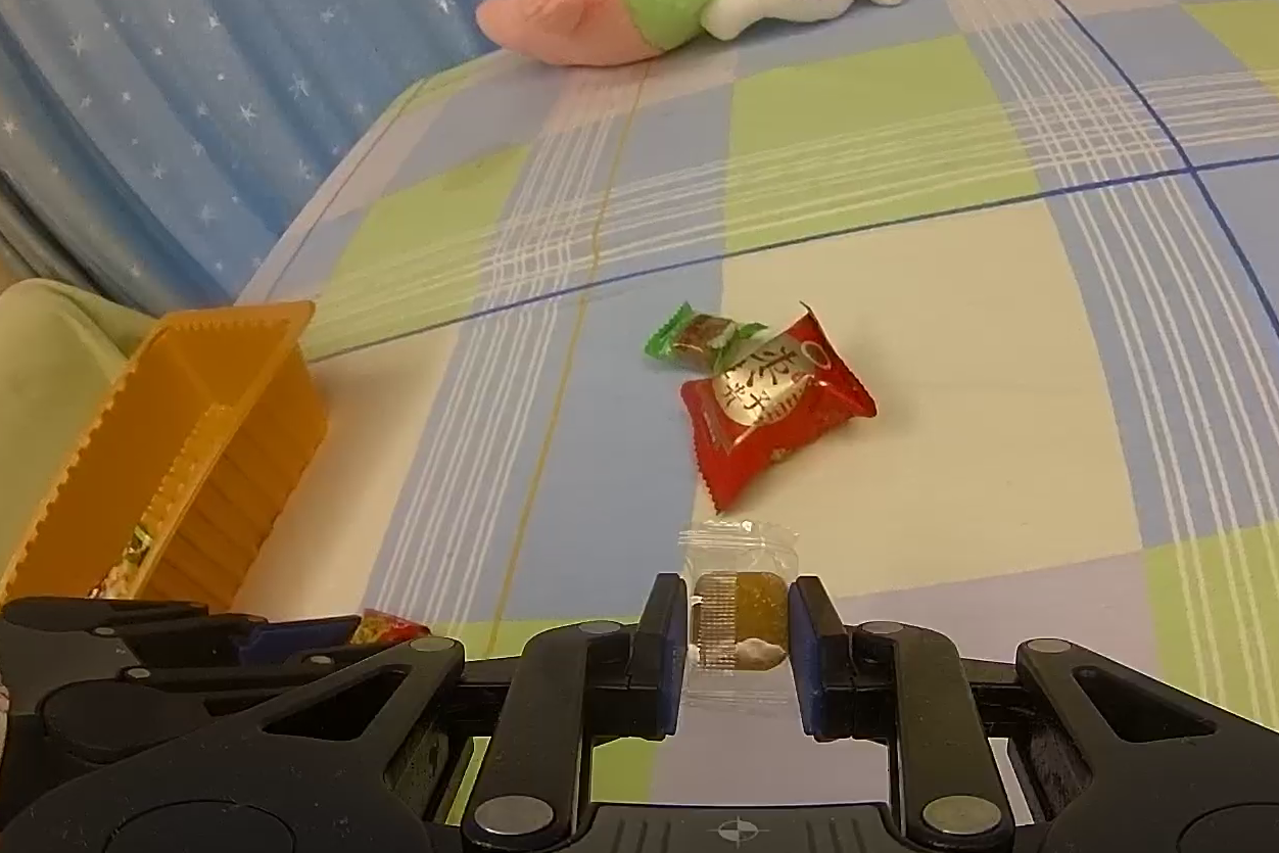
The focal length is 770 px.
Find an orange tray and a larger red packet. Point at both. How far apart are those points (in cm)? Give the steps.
Orange tray: pixel (236, 430), depth ≈ 29.5 cm
Larger red packet: pixel (792, 389), depth ≈ 24.8 cm
Gap across the image ≈ 24.6 cm
Depth gap = 29.5 - 24.8 = 4.7 cm
Distance = √(gap across the image² + depth gap²) = √(24.6² + 4.7²) = 25.0 cm
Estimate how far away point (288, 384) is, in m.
0.334
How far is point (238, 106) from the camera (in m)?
0.784
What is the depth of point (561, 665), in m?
0.085
